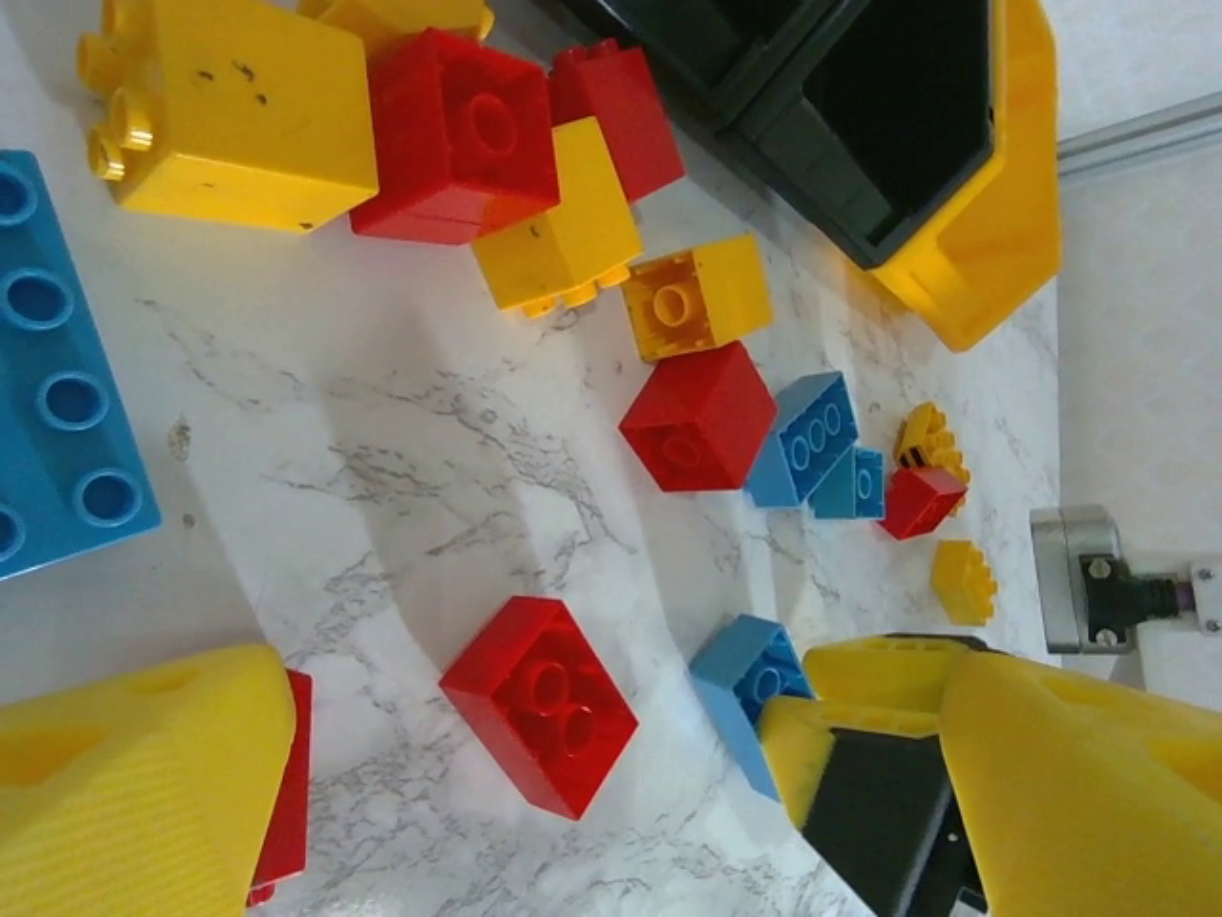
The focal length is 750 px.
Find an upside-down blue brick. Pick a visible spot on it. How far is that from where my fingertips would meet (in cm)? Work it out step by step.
Where the fingertips would meet: pixel (616, 688), depth ≈ 9.5 cm
Upside-down blue brick: pixel (749, 684), depth ≈ 25.9 cm
Ahead = object depth - fingertip depth = 25.9 - 9.5 = 16.4 cm
Right of the fingertips ≈ 4.8 cm
Down from the fingertips ≈ 5.0 cm
Total distance = √(ahead² + right² + down²) = √(16.4² + 4.8² + 5.0²) = 17.8 cm
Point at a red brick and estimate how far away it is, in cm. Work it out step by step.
Pixel: (541, 703)
Edge pixels: (485, 623), (604, 779)
Size in the image = √((604 - 485)² + (779 - 623)²) = 196 px
Real size ≈ 5.2 cm
Distance = focal length · real size / size in the image = 750 · 5.2 / 196 = 19.9 cm
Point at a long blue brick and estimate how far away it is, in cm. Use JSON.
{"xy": [58, 383], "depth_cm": 11.6}
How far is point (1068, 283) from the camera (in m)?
0.781
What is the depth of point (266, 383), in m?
0.161
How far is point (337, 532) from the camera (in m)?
0.172
